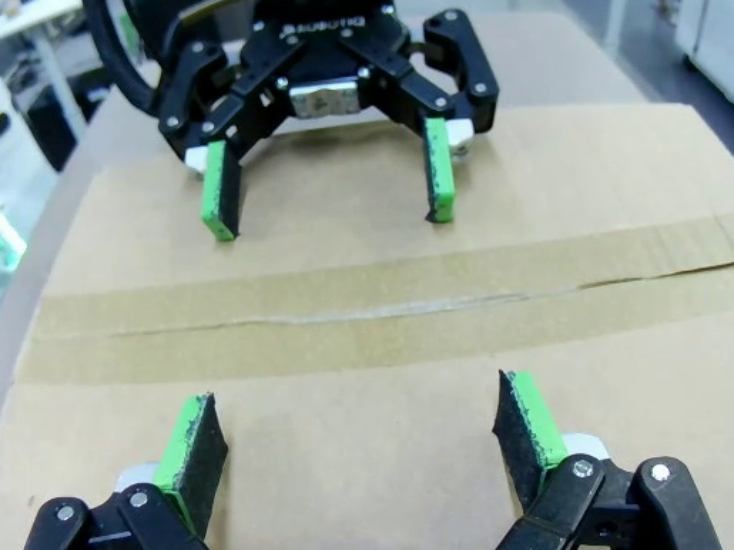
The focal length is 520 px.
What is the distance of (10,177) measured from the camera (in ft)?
1.690

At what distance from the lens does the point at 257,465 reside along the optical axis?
147 millimetres

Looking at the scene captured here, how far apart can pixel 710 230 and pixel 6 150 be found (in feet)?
2.168

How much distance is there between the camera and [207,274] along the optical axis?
0.202 meters

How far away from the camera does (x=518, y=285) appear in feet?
0.604

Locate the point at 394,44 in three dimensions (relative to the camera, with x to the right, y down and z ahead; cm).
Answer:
(1.3, -10.0, 21.2)

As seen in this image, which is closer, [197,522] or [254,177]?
[197,522]

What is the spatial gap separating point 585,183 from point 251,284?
0.150 metres

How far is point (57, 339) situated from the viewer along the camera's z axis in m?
0.186

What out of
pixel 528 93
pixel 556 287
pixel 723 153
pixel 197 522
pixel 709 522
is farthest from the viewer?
pixel 528 93

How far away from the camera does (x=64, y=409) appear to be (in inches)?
6.43

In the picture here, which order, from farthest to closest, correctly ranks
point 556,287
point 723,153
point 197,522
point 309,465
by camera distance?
point 723,153, point 556,287, point 309,465, point 197,522

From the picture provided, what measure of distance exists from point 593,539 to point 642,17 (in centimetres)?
320.8

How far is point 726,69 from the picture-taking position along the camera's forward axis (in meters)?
1.711

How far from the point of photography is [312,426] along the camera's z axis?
0.155 meters

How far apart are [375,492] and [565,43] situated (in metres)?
0.564

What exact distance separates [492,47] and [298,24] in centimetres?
37.9

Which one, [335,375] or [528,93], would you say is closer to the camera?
[335,375]

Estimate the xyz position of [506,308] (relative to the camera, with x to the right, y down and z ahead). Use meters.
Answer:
(0.049, 0.012, 0.178)

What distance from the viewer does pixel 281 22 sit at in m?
0.224

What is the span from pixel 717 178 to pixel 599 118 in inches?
2.77

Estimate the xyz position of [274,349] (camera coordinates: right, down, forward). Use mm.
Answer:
(-32, 26, 175)

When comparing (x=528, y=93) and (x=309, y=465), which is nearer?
(x=309, y=465)
